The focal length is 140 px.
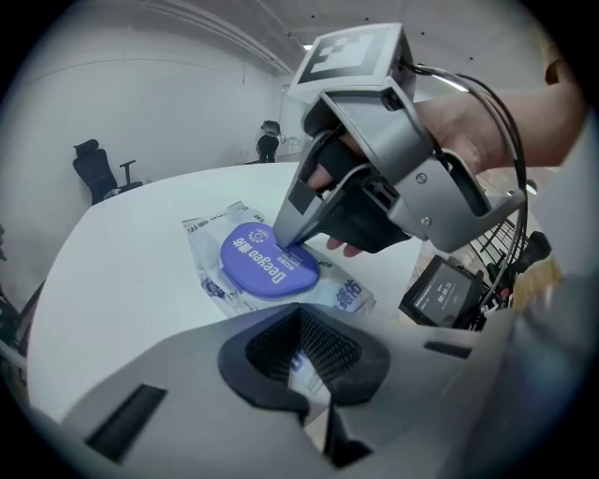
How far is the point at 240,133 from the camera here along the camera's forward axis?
2675mm

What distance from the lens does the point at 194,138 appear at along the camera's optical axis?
178.4 cm

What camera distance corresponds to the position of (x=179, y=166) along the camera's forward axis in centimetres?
177.3

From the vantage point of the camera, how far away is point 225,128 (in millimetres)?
2258

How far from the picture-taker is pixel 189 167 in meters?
1.960

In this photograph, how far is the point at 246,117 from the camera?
259.9cm

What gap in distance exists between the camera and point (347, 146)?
106mm

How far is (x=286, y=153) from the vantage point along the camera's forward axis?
162.39 inches

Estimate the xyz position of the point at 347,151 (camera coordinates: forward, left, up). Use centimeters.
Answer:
(10.6, -4.3, 7.3)

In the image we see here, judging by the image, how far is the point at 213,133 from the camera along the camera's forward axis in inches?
82.07
